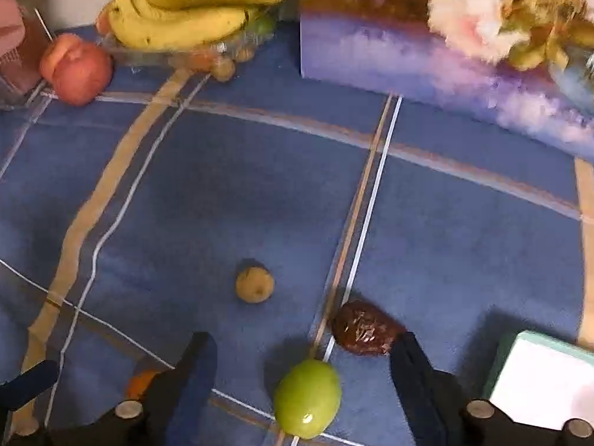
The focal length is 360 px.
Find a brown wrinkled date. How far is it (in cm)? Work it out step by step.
Pixel: (362, 326)
Edges: (349, 351), (379, 309)
Size in the image = √((379 - 349)² + (351 - 309)²) = 52 px
True size ≈ 3.2 cm
Depth = focal length · true size / size in the image = 360 · 3.2 / 52 = 22.2 cm
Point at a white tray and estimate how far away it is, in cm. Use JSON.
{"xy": [544, 382], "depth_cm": 20.6}
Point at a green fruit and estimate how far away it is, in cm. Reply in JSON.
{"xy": [306, 401], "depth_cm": 19.4}
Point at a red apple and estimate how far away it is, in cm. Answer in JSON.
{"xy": [84, 69], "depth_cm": 31.7}
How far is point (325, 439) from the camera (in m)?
0.21
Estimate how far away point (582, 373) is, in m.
0.20
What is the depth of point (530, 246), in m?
0.24
